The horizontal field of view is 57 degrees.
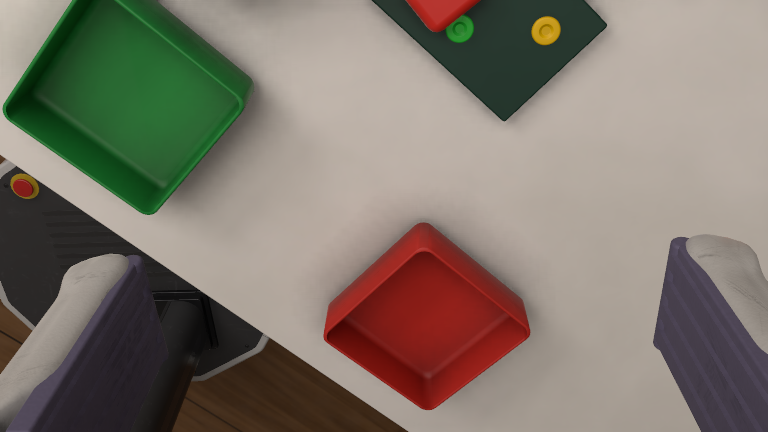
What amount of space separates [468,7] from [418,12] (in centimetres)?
3.4

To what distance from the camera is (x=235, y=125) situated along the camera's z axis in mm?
553

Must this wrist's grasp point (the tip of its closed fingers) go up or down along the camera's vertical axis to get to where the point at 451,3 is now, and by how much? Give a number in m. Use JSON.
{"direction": "up", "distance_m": 0.158}

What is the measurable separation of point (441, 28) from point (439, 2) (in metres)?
0.018

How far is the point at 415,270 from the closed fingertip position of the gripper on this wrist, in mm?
479

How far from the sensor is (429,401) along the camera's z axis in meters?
0.645

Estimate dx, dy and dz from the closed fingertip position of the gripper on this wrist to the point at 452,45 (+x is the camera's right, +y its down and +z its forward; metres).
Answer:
(0.045, -0.138, 0.369)

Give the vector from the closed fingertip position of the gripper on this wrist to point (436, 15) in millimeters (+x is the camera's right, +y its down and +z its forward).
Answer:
(32, -151, 341)

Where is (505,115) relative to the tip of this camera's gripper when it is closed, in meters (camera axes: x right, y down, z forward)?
(0.088, -0.091, 0.394)

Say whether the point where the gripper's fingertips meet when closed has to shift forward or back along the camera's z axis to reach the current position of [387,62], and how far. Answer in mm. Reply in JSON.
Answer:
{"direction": "forward", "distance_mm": 389}

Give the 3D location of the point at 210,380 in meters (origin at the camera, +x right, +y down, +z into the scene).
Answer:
(-0.430, 0.407, 1.740)

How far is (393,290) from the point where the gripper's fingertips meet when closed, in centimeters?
49.2

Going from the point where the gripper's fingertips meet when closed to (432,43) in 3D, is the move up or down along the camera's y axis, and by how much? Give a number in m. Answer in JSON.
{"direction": "up", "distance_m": 0.139}

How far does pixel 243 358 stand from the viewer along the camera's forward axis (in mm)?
1366

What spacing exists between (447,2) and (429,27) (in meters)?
0.021

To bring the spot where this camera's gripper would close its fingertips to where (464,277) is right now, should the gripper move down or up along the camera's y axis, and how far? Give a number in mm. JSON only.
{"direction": "down", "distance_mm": 34}

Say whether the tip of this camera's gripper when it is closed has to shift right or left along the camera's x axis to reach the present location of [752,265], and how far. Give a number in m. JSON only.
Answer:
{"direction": "right", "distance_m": 0.057}

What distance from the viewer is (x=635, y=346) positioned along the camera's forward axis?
65.2 centimetres

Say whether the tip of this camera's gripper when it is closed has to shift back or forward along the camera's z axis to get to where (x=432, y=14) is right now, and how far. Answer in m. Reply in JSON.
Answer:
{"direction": "forward", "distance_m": 0.341}

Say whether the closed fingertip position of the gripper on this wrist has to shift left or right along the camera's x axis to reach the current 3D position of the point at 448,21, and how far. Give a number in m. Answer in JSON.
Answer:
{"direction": "right", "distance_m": 0.040}
